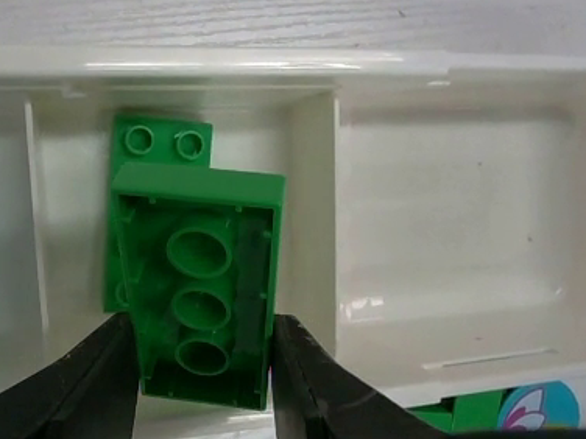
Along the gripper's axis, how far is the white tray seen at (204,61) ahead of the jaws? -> Estimated 5 centimeters.
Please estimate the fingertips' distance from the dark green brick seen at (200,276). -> Around 3 centimeters to the dark green brick seen at (200,276).
